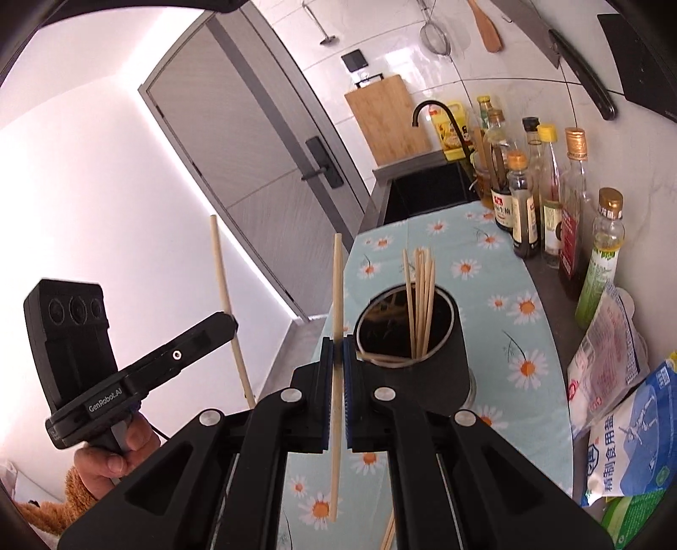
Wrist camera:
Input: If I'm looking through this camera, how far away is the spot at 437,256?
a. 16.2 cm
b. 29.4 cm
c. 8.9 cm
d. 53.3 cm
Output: d. 53.3 cm
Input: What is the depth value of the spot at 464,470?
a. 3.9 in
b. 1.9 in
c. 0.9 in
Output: b. 1.9 in
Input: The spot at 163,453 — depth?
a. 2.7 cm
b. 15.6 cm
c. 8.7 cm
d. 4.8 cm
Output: d. 4.8 cm
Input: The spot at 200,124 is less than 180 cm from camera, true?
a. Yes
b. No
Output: a. Yes
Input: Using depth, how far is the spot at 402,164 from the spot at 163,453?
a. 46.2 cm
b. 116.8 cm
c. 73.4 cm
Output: b. 116.8 cm
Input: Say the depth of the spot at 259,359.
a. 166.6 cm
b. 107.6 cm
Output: a. 166.6 cm
